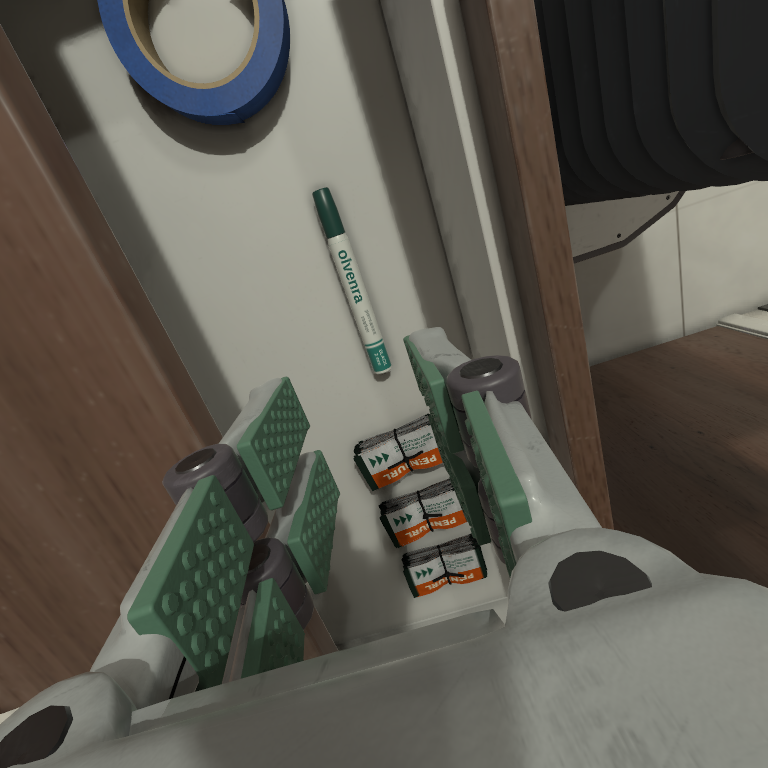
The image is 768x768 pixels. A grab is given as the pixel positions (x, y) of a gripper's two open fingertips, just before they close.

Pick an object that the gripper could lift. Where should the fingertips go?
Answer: [[332, 293], [376, 278]]

